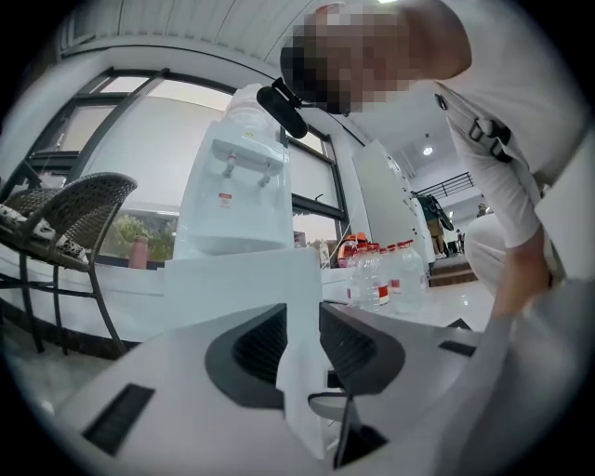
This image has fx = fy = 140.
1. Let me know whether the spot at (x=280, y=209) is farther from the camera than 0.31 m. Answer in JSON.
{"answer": true}
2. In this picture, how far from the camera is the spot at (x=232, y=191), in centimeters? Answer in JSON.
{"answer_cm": 35.7}
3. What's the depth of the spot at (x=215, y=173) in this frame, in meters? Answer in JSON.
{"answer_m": 0.336}
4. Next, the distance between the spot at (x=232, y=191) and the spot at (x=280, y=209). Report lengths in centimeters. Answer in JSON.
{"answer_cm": 14.8}
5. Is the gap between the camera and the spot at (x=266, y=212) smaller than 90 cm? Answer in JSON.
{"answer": true}
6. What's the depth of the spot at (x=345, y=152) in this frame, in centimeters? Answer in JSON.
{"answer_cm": 183.2}
